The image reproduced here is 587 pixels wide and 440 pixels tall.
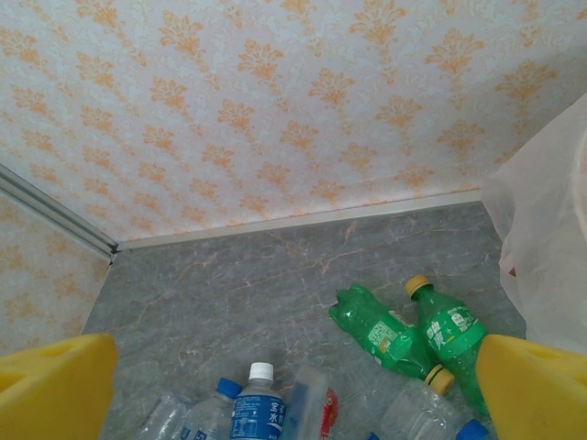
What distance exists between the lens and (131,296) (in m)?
0.709

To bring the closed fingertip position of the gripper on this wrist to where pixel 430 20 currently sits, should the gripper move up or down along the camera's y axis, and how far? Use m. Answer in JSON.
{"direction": "up", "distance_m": 0.239}

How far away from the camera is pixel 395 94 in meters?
0.445

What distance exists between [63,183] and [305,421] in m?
0.624

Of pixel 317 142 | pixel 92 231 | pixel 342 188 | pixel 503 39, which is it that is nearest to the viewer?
pixel 503 39

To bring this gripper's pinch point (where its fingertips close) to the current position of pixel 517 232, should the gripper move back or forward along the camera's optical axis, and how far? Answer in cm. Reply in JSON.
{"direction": "forward", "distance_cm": 10.6}

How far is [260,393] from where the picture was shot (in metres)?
0.433

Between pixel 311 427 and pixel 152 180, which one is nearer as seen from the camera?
pixel 311 427

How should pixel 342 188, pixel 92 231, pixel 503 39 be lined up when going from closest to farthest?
pixel 503 39 < pixel 342 188 < pixel 92 231

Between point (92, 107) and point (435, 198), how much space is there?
1.767 ft

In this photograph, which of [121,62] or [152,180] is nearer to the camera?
[121,62]

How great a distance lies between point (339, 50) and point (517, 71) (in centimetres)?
20.2

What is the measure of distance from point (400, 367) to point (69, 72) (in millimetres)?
565

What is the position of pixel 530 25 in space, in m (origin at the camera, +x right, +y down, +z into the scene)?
(0.236, -0.194, 0.360)

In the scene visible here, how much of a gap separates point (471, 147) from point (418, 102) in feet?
0.365

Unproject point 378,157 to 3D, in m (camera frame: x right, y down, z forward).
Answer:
(0.121, -0.089, 0.534)

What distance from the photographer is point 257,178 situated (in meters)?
0.607

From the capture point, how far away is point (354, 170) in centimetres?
56.4

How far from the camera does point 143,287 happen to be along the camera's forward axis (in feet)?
2.328

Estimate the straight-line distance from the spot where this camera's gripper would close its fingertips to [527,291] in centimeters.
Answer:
14.7

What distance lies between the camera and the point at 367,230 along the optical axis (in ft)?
1.885

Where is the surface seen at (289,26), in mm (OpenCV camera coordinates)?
(-9, -210, 392)

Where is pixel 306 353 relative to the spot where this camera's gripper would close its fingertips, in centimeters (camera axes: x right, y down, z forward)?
(1.3, 15.5, 40.5)

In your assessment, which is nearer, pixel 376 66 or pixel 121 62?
pixel 376 66

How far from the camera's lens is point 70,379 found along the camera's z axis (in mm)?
75

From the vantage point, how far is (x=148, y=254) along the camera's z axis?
762 millimetres

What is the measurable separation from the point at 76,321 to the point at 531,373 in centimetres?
90.2
